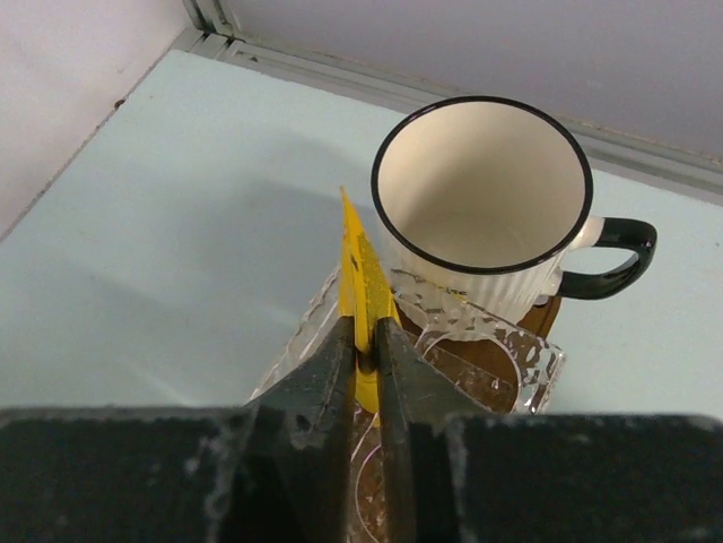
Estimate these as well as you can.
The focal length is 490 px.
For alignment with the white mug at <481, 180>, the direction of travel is right.
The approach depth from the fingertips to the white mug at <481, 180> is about 109 mm.
